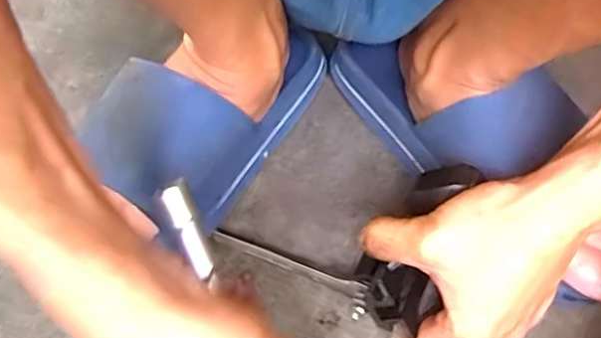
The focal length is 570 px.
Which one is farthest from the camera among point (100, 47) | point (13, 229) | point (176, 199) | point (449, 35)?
point (100, 47)

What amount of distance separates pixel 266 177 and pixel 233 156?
0.142ft

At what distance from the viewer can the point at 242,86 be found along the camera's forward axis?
38.7cm

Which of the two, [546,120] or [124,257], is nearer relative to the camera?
[124,257]

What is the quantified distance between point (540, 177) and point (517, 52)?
2.80 inches

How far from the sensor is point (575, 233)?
0.297 metres

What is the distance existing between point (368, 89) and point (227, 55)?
0.142 metres

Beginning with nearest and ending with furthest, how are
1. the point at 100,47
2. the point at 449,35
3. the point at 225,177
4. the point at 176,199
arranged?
the point at 176,199
the point at 449,35
the point at 225,177
the point at 100,47

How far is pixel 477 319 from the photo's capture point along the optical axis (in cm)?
30.2

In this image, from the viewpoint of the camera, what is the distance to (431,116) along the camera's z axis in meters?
0.398

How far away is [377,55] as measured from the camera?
48.2 cm

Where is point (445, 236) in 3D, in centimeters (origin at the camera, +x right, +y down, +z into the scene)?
(7.5, 3.5, 29.5)

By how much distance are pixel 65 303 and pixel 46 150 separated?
58 millimetres

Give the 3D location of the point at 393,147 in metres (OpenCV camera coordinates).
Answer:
(0.072, -0.016, 0.447)

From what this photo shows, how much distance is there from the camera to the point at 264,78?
0.397 meters

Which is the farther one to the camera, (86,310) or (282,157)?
(282,157)

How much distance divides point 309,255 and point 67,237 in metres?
0.225

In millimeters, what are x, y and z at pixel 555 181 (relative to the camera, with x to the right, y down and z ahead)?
(130, 7, 293)

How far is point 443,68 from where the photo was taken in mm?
371

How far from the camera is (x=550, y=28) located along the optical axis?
0.279 m

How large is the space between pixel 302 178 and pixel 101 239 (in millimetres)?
251

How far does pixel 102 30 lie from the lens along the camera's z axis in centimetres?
54.6
